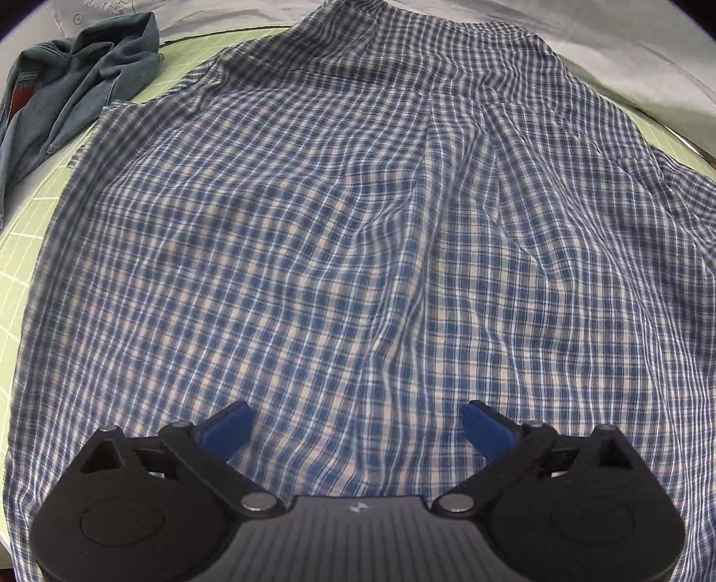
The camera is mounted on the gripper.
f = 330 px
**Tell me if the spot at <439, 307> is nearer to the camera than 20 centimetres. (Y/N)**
Y

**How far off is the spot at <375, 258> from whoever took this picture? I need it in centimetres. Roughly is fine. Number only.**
17

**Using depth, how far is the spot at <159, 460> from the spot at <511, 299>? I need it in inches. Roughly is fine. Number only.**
7

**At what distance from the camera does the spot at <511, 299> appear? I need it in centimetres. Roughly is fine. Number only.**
16

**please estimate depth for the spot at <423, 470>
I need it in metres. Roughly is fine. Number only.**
0.14

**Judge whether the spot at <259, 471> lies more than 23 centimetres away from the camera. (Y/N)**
N

